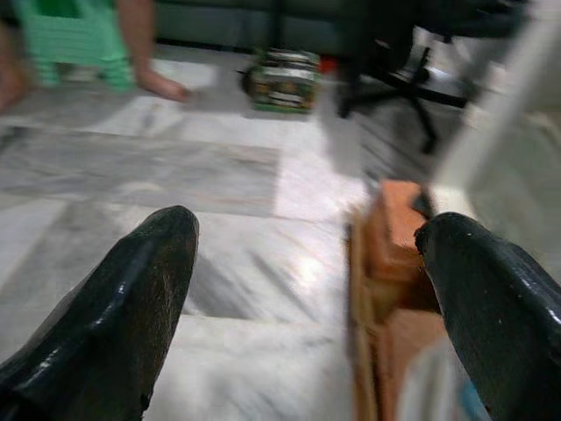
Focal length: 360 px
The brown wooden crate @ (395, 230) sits 75.3 centimetres from the camera.
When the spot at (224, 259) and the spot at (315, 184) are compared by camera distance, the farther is the spot at (315, 184).
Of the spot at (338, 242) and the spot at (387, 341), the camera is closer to the spot at (387, 341).
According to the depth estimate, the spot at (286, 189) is 104.7 centimetres from the camera.
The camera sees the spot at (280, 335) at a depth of 78.1 centimetres.
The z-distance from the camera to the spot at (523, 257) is 7.0 centimetres.
